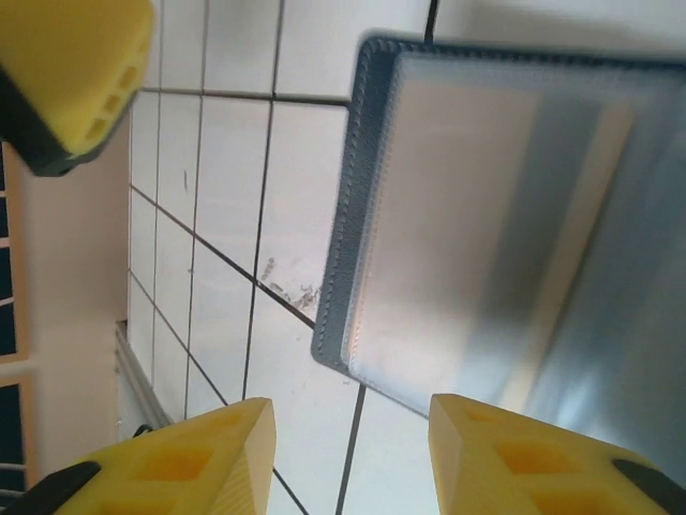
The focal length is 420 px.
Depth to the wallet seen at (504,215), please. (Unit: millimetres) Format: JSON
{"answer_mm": 106}
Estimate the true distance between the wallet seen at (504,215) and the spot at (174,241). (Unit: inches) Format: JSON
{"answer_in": 12.3}
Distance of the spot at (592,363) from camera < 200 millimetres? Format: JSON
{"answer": true}
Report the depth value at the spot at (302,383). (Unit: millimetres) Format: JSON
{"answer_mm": 212}
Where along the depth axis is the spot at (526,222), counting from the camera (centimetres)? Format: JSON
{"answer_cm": 10.4}
